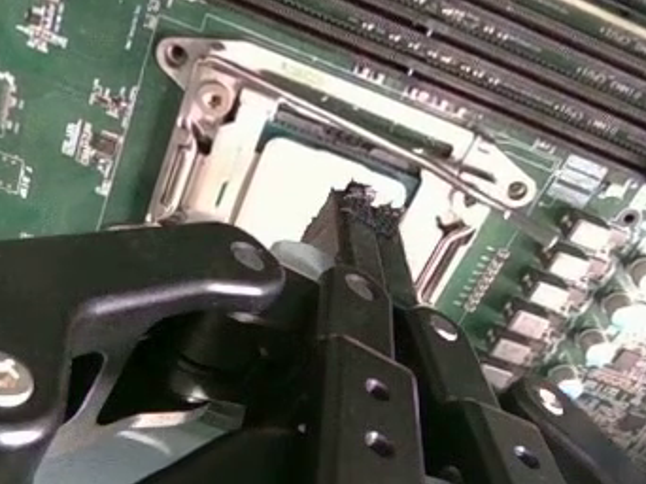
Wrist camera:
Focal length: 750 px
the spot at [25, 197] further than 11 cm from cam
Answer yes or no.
Yes
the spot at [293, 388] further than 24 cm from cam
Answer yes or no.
No
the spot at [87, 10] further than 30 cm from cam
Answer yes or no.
No
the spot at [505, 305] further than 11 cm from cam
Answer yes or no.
Yes
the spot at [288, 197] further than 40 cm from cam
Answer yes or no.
No
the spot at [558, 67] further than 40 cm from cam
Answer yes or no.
No
